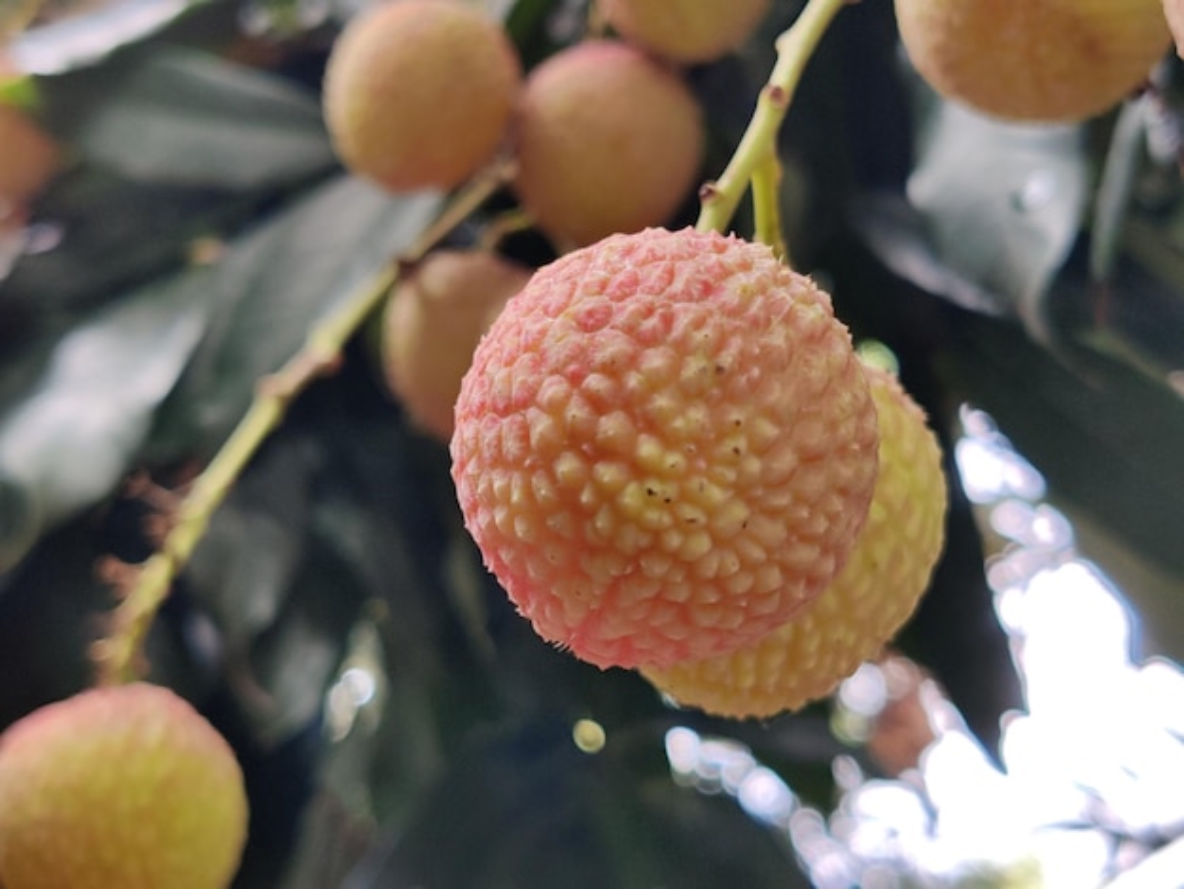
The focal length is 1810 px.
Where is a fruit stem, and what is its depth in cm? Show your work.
Position in the image: (250, 437)
Edge pixels: (91, 657), (500, 157)
Apparent span = sqrt((500 - 91)^2 + (657 - 157)^2) = 646 px
True span: about 7.5 cm
Distance from the camera = focal length * true span / apparent span = 1810 * 7.5 / 646 = 21.0 cm
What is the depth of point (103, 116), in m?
0.269
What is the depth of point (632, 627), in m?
0.140
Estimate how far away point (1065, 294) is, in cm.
21.2
